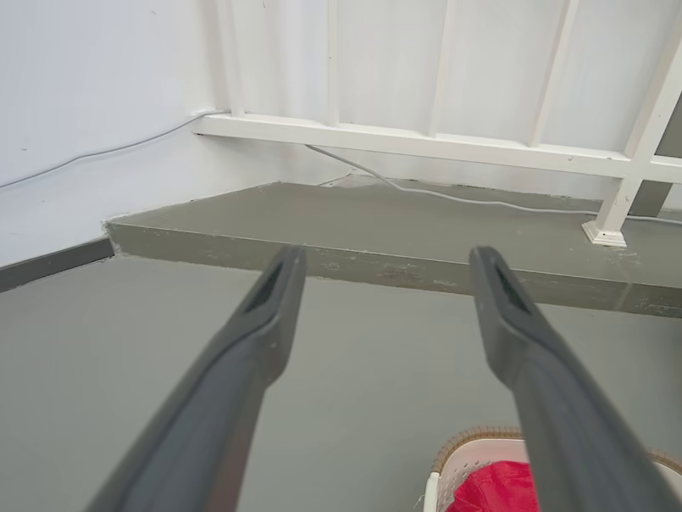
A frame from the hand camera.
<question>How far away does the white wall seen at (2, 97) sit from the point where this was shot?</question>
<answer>about 633 millimetres</answer>
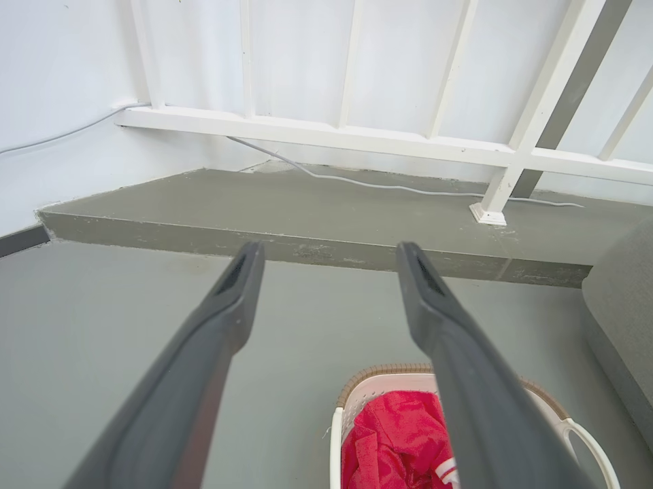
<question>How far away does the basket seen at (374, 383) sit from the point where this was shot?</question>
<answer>about 414 millimetres</answer>
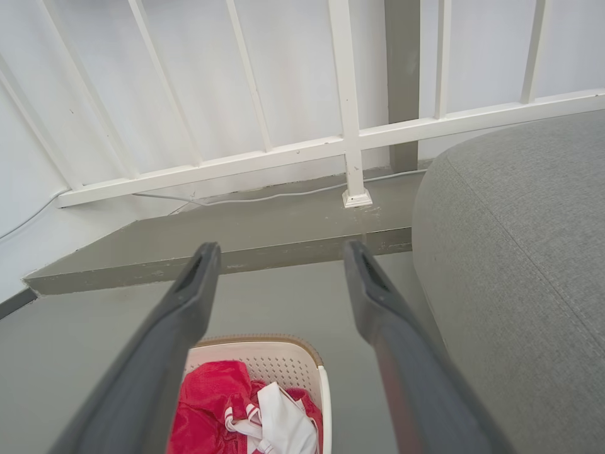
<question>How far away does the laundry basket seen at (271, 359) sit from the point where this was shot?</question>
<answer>about 480 millimetres</answer>
